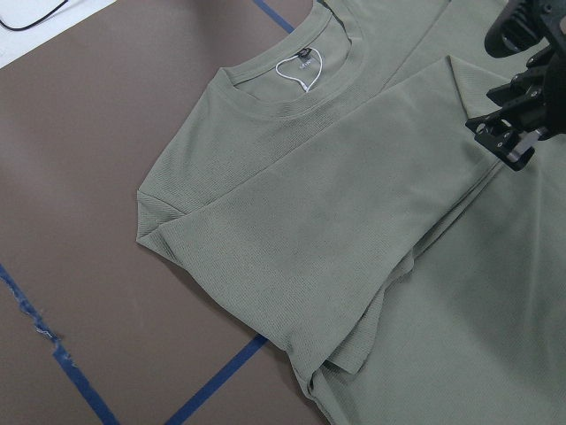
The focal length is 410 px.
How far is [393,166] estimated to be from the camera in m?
0.433

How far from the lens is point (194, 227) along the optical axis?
1.298 ft

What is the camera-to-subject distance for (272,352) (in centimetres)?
36.5

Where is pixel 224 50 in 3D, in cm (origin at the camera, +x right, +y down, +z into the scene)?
(-6.8, -19.0, 47.3)

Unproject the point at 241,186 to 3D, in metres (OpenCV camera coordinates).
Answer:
(-0.042, -0.029, 0.416)

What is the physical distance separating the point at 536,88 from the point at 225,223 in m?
0.291

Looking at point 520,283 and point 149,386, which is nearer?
point 149,386

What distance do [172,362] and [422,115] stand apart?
0.359 m

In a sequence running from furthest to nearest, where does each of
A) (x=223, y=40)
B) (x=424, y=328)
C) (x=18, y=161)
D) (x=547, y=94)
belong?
(x=223, y=40)
(x=18, y=161)
(x=424, y=328)
(x=547, y=94)

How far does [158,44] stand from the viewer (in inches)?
18.48

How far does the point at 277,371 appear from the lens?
1.179 feet

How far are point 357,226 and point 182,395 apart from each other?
220 millimetres

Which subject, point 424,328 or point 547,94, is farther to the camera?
point 424,328

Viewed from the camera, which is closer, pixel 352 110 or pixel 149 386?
pixel 149 386

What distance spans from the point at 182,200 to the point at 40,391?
0.202 meters

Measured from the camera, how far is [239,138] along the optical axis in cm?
43.4

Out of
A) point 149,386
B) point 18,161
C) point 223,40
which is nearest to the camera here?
point 149,386

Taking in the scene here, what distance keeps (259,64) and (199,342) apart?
1.007ft

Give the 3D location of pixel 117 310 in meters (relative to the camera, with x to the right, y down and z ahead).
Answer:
(-0.148, 0.085, 0.367)

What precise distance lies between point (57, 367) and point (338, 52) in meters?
0.431

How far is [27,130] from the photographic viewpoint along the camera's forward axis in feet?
1.381

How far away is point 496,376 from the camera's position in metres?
0.367

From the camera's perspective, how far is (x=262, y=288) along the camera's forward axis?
0.379 m
